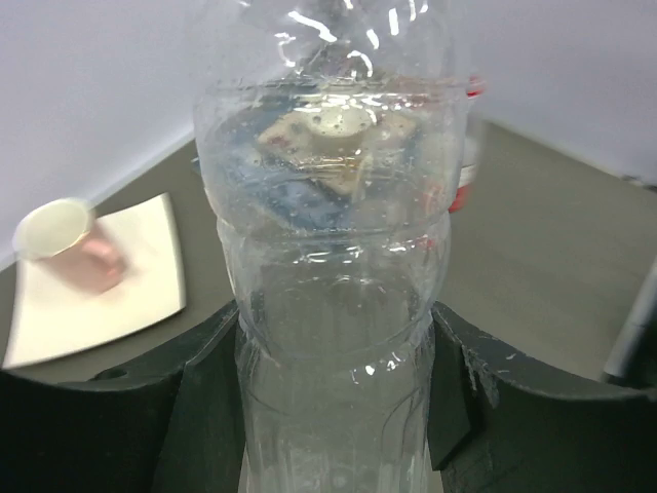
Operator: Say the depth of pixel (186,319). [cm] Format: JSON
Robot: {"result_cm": 51.3}
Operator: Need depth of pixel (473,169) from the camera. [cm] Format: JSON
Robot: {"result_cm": 63.2}
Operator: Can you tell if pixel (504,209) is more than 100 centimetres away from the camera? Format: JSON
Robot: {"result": false}
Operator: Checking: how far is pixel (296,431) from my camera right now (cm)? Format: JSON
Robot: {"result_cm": 10.7}
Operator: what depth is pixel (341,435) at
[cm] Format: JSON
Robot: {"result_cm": 10.7}
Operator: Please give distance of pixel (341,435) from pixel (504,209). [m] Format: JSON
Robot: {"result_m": 0.549}
